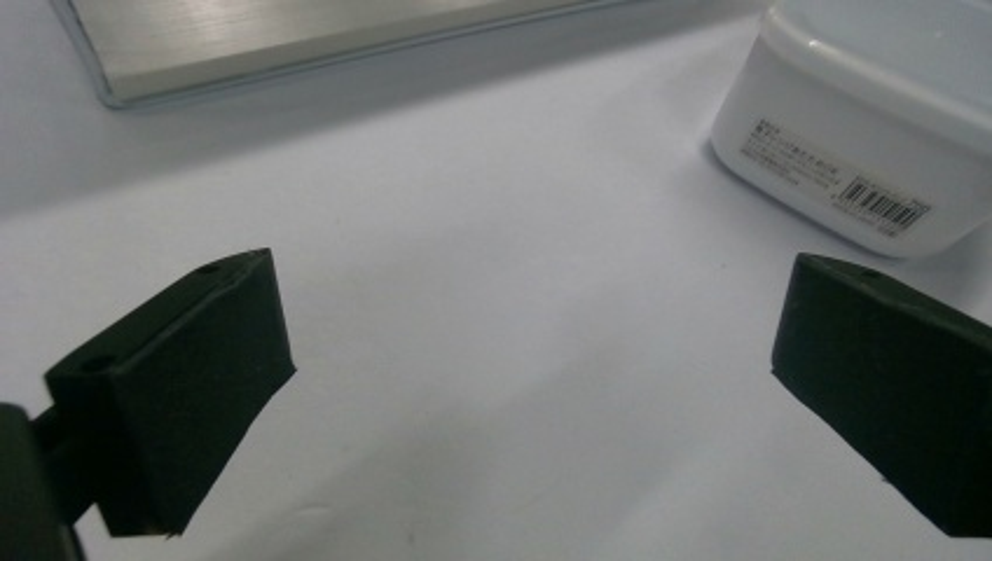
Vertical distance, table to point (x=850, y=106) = 53 mm
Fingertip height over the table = 51 mm
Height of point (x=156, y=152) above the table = 0 mm
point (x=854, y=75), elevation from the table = 62 mm
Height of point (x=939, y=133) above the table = 57 mm
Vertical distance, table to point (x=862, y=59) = 66 mm
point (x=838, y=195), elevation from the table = 21 mm
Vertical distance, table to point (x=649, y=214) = 0 mm
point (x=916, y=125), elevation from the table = 57 mm
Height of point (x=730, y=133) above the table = 20 mm
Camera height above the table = 139 mm
